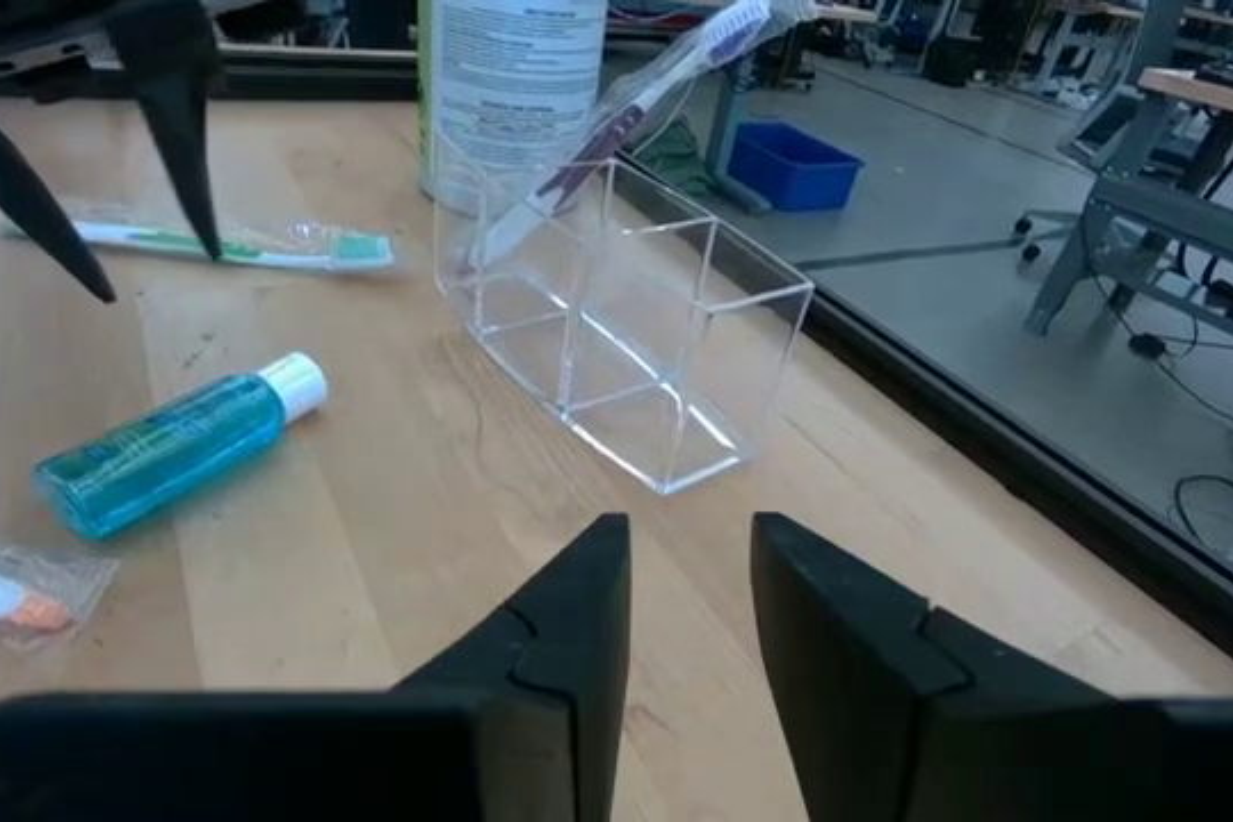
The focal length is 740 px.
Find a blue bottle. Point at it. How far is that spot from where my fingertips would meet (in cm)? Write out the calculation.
Where the fingertips would meet: pixel (689, 541), depth ≈ 10.9 cm
Blue bottle: pixel (108, 480), depth ≈ 21.8 cm
Ahead = object depth - fingertip depth = 21.8 - 10.9 = 10.9 cm
Right of the fingertips ≈ -16.2 cm
Down from the fingertips ≈ 0.1 cm
Total distance = √(ahead² + right² + down²) = √(10.9² + (-16.2)² + 0.1²) = 19.5 cm
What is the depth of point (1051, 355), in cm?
237.8
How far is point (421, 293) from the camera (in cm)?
37.5
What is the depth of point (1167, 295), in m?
2.344
